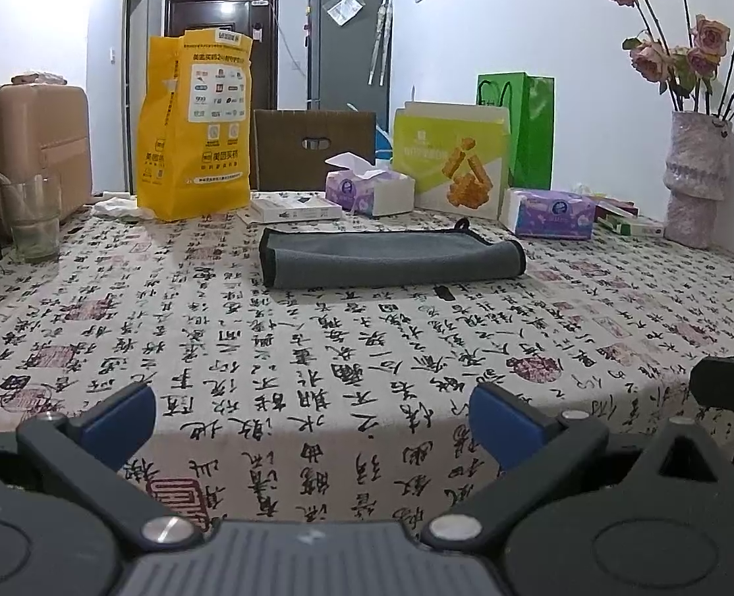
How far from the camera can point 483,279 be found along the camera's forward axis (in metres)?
0.544

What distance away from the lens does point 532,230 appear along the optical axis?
735 millimetres

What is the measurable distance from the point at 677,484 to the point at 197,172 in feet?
2.536

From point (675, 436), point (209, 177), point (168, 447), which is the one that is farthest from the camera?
point (209, 177)

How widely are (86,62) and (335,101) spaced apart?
5.726 ft

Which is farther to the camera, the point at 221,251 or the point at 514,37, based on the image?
the point at 514,37

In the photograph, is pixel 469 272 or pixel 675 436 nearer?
pixel 675 436

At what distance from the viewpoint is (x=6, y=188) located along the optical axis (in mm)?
488

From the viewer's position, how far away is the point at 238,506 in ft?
0.955

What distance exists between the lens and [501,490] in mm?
72

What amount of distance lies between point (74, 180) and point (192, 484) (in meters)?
0.679

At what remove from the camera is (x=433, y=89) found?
2443mm

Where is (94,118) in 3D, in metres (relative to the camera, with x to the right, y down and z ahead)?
(-1.760, -1.160, 2.696)

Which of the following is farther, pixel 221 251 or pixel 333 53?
pixel 333 53

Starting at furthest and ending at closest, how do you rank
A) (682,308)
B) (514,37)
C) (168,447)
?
(514,37) > (682,308) > (168,447)

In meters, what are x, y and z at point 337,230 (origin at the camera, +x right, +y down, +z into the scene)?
(-0.043, -0.099, 0.720)

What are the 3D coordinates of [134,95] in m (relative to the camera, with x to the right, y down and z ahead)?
(-1.971, -1.732, 3.627)

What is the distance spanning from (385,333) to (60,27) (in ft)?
10.224

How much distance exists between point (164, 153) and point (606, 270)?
0.686 meters

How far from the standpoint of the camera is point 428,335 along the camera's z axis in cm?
41.6

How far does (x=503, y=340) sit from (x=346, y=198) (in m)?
0.509

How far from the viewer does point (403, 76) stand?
2.979 m

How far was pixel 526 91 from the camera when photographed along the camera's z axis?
82.9 cm
